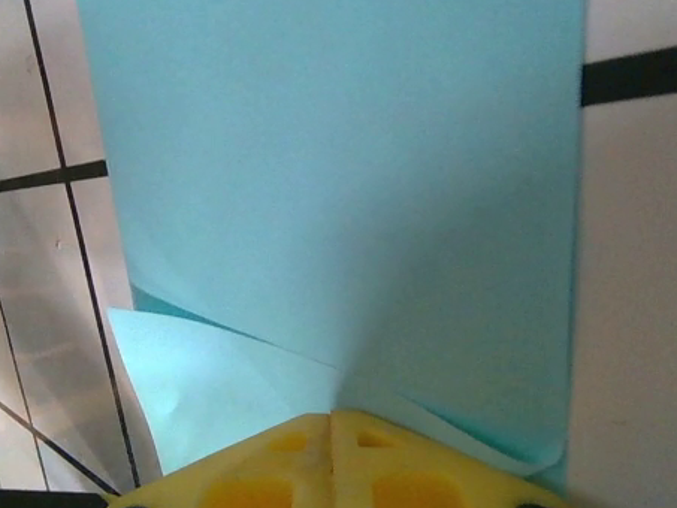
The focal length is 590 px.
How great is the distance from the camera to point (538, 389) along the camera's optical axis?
0.227 ft

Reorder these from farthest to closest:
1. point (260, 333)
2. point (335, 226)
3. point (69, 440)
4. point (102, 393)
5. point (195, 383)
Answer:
1. point (69, 440)
2. point (102, 393)
3. point (195, 383)
4. point (260, 333)
5. point (335, 226)

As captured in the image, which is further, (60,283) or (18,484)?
(18,484)

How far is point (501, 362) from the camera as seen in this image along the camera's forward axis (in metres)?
0.072

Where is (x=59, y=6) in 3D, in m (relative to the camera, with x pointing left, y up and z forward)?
(0.064, 0.057, 0.130)

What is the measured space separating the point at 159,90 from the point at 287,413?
0.211 feet

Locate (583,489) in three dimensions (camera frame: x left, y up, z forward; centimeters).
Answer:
(-2.8, -2.7, 6.9)

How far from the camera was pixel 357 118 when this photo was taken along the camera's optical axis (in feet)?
0.253

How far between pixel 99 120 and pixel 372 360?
8.6 cm

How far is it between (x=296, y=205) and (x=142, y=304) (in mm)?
64

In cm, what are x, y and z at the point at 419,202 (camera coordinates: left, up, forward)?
(-1.0, 0.6, 7.4)

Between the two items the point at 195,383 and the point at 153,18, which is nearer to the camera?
the point at 153,18

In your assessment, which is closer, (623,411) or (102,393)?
(623,411)

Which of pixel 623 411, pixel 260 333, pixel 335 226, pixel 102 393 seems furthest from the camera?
pixel 102 393

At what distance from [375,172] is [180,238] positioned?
0.179 ft

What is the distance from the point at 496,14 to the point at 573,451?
0.049 meters

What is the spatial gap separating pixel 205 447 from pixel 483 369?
0.079 meters

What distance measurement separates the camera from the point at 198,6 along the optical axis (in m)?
0.094

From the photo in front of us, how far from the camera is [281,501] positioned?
73 millimetres

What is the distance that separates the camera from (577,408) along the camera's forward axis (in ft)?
0.218

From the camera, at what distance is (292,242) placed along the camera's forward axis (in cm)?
9.3

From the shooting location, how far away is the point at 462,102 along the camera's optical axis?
6.6 cm

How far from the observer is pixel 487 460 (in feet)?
0.251
